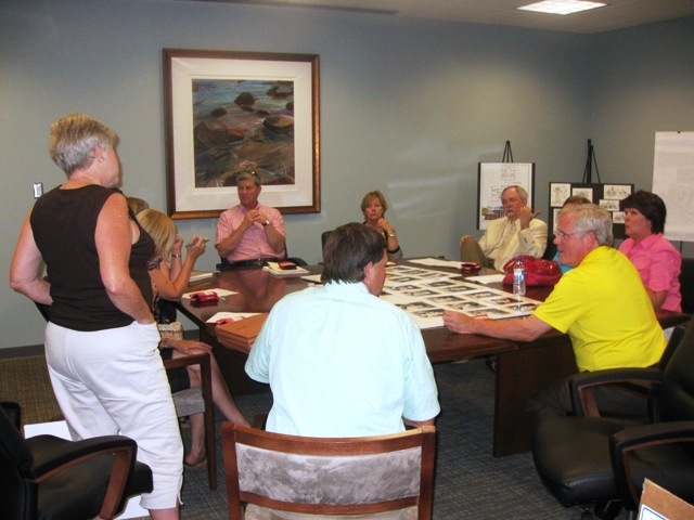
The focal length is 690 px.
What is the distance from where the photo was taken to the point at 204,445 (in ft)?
10.4

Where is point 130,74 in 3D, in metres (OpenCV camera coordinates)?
(-1.60, -1.38, 5.11)

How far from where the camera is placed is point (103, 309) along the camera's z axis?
6.69ft

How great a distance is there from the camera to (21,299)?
5.02 meters

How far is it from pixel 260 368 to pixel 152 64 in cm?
381

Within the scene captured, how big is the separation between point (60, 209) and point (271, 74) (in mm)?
3749

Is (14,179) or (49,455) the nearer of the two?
(49,455)

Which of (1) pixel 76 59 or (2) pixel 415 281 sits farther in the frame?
(1) pixel 76 59

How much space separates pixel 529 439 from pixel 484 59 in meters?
4.13

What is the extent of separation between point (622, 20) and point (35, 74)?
4.86 meters

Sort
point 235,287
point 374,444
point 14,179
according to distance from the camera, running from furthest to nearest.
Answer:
1. point 14,179
2. point 235,287
3. point 374,444

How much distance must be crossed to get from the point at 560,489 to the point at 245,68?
4.22m

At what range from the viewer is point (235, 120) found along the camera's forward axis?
5.46m

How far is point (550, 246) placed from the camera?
17.2 ft

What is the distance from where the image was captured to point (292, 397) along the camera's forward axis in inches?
68.1

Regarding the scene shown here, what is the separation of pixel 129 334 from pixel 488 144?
199 inches

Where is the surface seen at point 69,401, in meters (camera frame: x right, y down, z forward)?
(-0.88, 0.45, 2.20)

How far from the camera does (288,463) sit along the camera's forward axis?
1.50 m

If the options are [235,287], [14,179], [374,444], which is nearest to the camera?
[374,444]

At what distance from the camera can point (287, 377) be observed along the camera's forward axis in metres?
1.74

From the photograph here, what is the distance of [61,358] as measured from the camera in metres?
2.09

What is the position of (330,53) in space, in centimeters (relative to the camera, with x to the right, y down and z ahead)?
(-14, -171, 572)

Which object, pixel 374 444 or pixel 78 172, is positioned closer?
pixel 374 444
